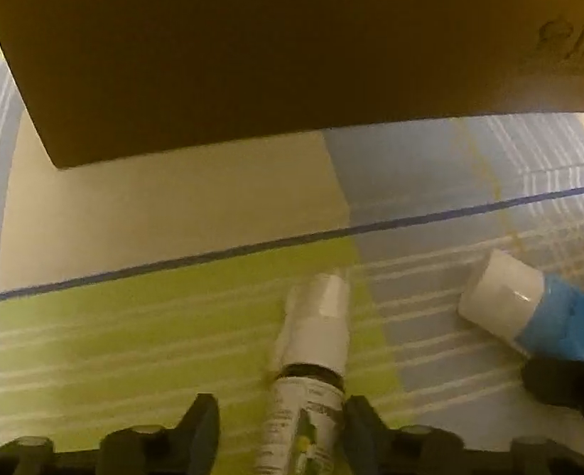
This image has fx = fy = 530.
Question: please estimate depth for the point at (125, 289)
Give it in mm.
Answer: 193 mm

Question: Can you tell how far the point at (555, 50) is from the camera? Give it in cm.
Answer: 22 cm

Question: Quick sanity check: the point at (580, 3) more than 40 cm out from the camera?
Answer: No

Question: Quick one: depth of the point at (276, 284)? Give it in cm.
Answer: 20 cm

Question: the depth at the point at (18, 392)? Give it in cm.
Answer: 17 cm

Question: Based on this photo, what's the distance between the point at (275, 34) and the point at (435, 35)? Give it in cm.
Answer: 7 cm

